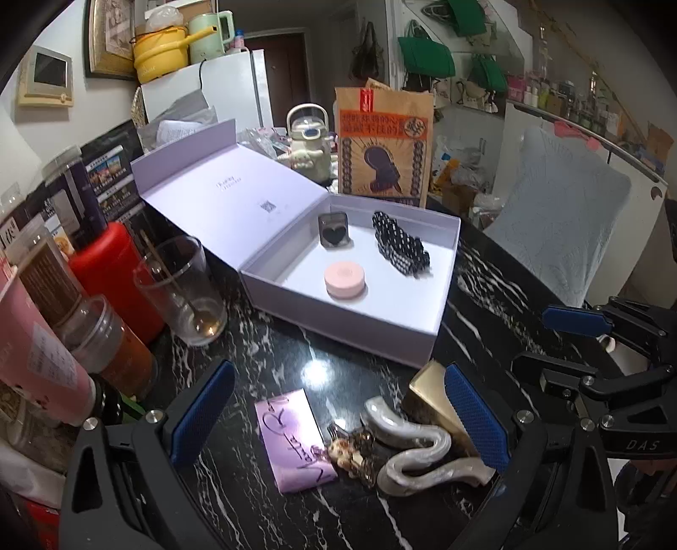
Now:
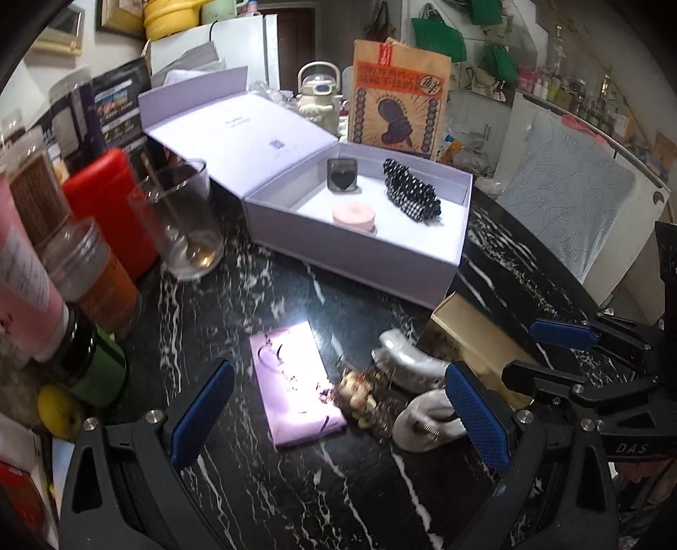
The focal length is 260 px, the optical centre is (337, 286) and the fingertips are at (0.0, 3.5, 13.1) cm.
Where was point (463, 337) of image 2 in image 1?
[438, 404]
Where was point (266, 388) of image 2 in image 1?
[271, 447]
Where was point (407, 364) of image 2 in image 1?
[387, 428]
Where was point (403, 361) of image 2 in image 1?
[384, 426]
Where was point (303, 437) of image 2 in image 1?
[303, 485]
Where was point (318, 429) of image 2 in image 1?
[315, 479]
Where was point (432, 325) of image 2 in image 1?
[410, 393]
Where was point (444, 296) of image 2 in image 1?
[427, 358]
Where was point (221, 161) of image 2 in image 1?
[216, 230]
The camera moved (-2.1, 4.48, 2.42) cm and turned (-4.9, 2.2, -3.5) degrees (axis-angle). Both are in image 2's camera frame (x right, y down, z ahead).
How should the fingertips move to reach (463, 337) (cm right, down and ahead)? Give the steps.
Same point in image 1: (438, 404)
Lens distortion: large, but it has little effect on this depth
Without the rotation = (438, 404) rotated by (4.9, -2.2, 3.5) degrees = (417, 382)
Disparity in x = 417 - 463 = -46 px
Pixels from centre = 417 - 337 = 80 px
Depth = (focal length · move right - pixels from centre · move ahead) / disparity = (260 · (-2.1) - 80 · 2.42) / (-46) = (-546 - 193.6) / (-46) = -739.6 / (-46) = 16.1 cm
Right of the camera ≈ 8.7 cm
Down from the camera ≈ 3.5 cm
From the fingertips = (right, down, depth) - fingertips = (8.7, 3.5, 16.1) - (0.0, 3.5, 13.1) = (8.7, 0.0, 3.0) cm
Between the fingers? no
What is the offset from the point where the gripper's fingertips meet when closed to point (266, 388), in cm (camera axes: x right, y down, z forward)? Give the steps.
Same point in image 1: (271, 447)
Lens distortion: too large to triangulate
Depth by eye ≈ 16.7 cm
Right of the camera ≈ -5.0 cm
Down from the camera ≈ 7.1 cm
From the fingertips = (right, down, depth) - fingertips = (-5.0, 7.1, 16.7) - (0.0, 3.5, 13.1) = (-5.0, 3.6, 3.6) cm
Between the fingers? no
